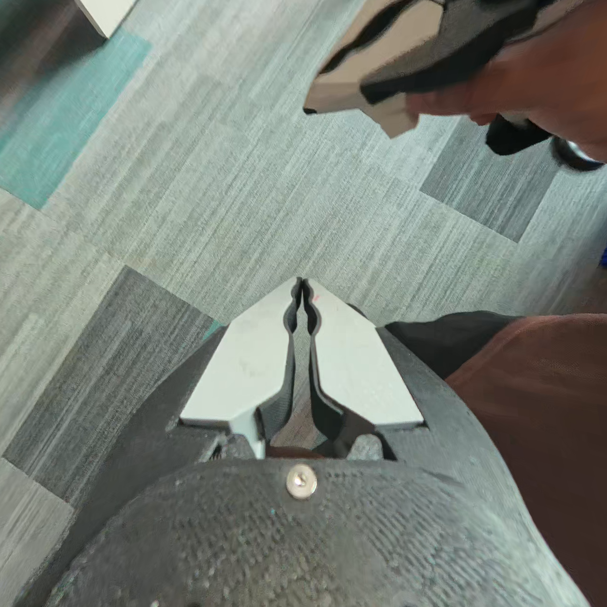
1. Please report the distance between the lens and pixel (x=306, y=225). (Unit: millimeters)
1088mm
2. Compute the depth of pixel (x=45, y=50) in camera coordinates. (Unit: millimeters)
1180mm
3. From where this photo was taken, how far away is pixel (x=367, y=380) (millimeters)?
75mm
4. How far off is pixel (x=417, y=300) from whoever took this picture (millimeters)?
1049mm
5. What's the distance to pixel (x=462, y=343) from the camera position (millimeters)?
403mm
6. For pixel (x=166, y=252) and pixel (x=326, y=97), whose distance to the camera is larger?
Pixel (x=166, y=252)
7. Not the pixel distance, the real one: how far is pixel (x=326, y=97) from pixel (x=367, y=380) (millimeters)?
177mm
